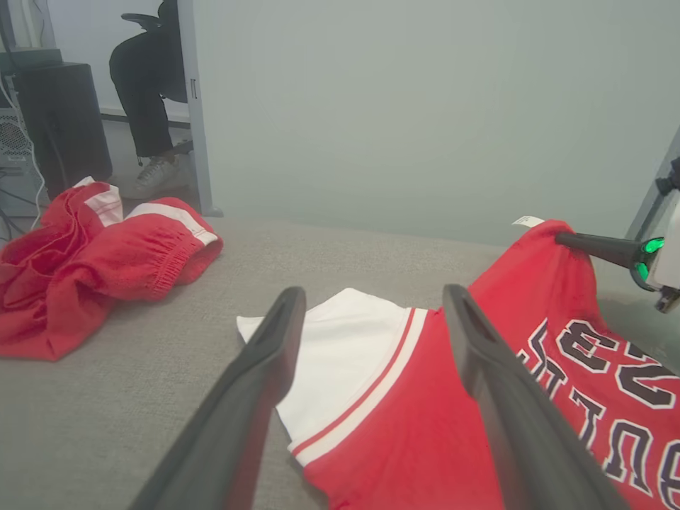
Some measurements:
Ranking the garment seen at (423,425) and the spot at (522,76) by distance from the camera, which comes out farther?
The spot at (522,76).

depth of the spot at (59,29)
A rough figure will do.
270 cm.

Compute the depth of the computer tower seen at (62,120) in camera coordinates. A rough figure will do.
132 cm.

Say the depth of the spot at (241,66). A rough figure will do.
70 cm.

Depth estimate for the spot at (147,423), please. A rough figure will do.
22 cm.

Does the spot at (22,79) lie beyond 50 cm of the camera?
Yes.

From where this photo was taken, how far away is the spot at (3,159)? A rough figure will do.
120 cm.

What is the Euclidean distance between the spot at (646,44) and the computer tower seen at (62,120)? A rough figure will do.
171 cm.

